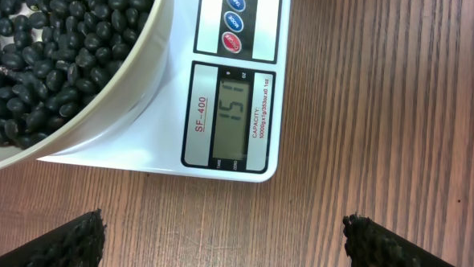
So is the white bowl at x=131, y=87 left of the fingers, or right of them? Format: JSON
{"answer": "left"}
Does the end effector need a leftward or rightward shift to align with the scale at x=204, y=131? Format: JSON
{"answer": "left"}
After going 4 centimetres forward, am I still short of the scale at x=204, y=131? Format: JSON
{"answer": true}
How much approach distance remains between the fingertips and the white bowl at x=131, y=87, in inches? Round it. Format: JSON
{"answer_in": 1}
